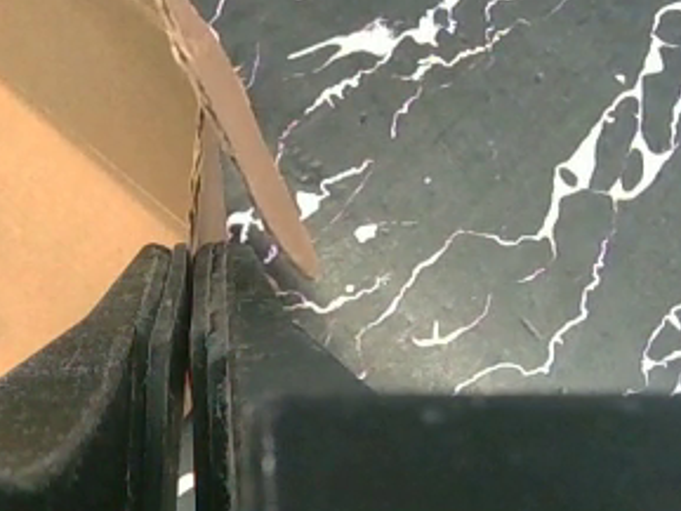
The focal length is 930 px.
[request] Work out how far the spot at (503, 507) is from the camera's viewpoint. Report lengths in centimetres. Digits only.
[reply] 3.6
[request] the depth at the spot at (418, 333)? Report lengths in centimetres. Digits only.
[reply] 29.4
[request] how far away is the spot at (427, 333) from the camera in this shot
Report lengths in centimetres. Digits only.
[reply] 29.4
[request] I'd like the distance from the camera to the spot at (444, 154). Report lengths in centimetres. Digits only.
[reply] 30.2
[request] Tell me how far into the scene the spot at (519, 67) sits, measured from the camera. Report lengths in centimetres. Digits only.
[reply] 30.6
